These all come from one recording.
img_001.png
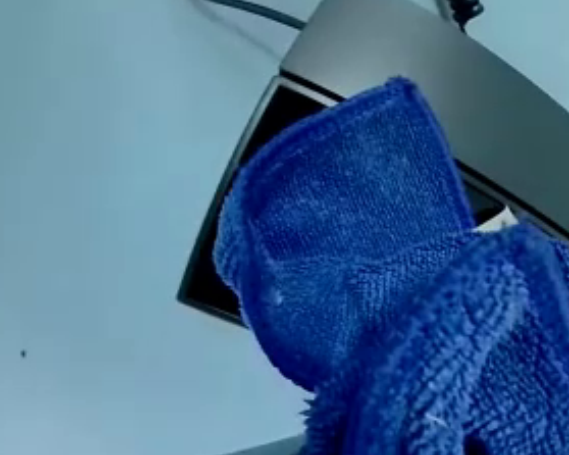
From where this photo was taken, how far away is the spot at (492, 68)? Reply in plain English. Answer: The distance between the lens and the spot at (492, 68) is 85 millimeters.
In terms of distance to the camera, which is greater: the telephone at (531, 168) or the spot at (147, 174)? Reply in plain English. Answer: Between the telephone at (531, 168) and the spot at (147, 174), the greater distance from the camera belongs to the spot at (147, 174).
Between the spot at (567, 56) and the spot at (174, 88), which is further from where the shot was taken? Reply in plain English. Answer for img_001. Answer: In terms of distance to the camera, between the spot at (174, 88) and the spot at (567, 56) the larger belongs to the spot at (567, 56).
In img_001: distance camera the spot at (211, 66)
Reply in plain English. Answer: The spot at (211, 66) is at a depth of 110 millimeters.
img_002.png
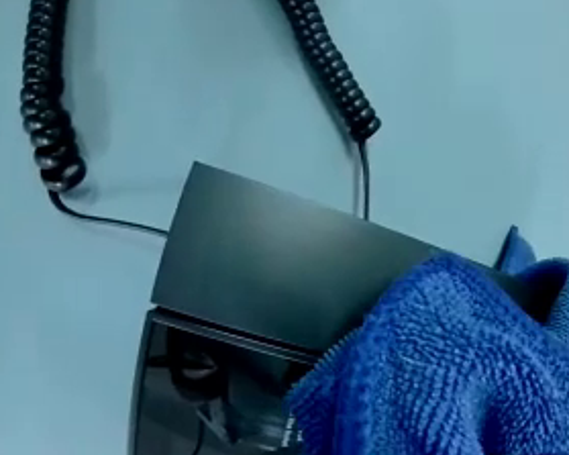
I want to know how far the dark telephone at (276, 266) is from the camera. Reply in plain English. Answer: Along the camera's viewing axis, the dark telephone at (276, 266) is 94 millimeters out.
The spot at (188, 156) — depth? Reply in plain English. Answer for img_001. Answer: From where the picture was taken, the spot at (188, 156) is about 113 millimeters away.
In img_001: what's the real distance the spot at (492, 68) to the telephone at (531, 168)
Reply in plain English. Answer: The 3D distance between the spot at (492, 68) and the telephone at (531, 168) comes to 38 millimeters.
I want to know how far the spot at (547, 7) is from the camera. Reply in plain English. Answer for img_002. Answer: The depth of the spot at (547, 7) is 235 millimeters.
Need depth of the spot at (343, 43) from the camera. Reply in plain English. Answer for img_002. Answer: The distance from the camera to the spot at (343, 43) is 141 millimeters.
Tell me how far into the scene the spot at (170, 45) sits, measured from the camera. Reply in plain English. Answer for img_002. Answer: Measured from the camera, the spot at (170, 45) is 116 millimeters away.
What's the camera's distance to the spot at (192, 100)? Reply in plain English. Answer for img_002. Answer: The z-distance from the camera to the spot at (192, 100) is 121 millimeters.
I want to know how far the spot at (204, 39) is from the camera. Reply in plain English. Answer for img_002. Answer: In camera coordinates, the spot at (204, 39) has a depth of 121 millimeters.
